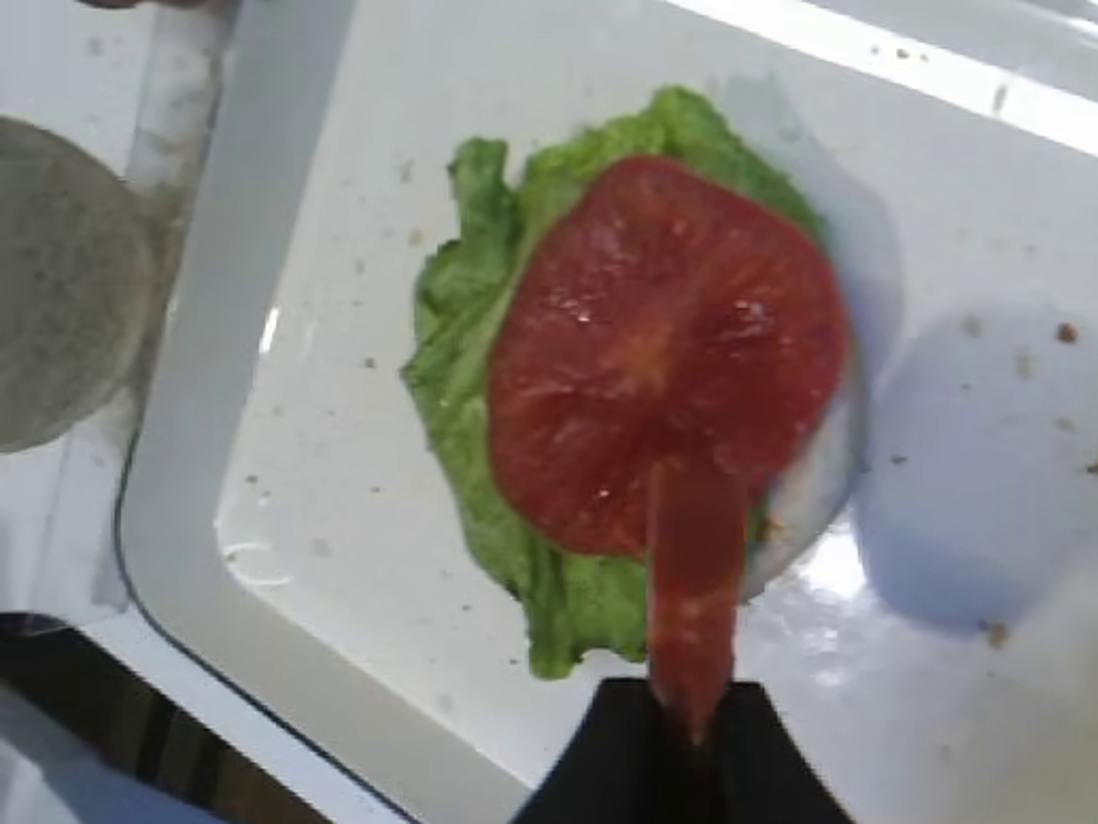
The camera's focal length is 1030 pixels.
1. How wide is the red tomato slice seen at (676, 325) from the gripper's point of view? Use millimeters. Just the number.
62
